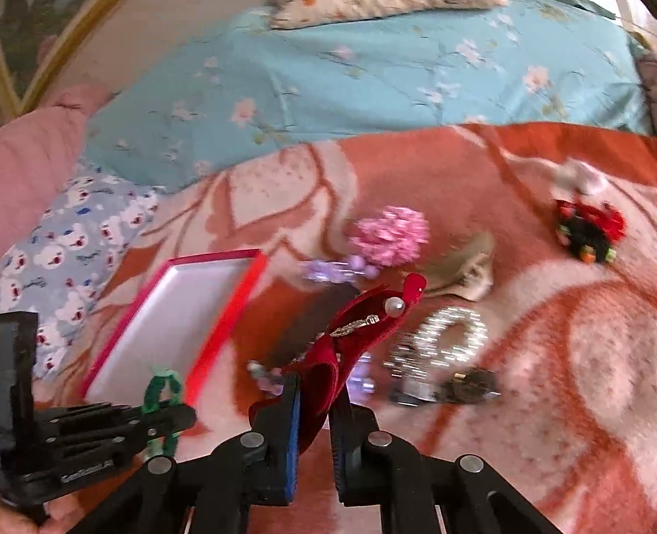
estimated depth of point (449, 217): 0.36 meters.
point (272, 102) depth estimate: 0.52 meters.
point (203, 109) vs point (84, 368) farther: Point (203, 109).
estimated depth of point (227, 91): 0.51 meters.
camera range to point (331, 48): 0.45 meters.
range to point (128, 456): 0.12 meters.
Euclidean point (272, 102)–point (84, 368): 0.60 meters.
